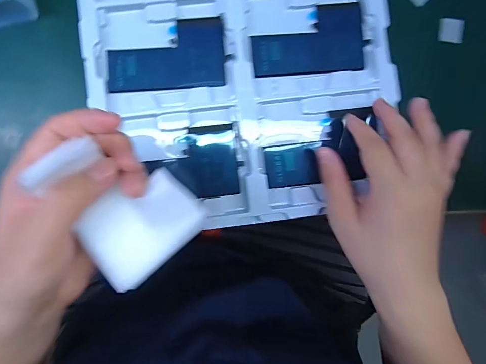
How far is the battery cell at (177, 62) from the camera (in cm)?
29.1
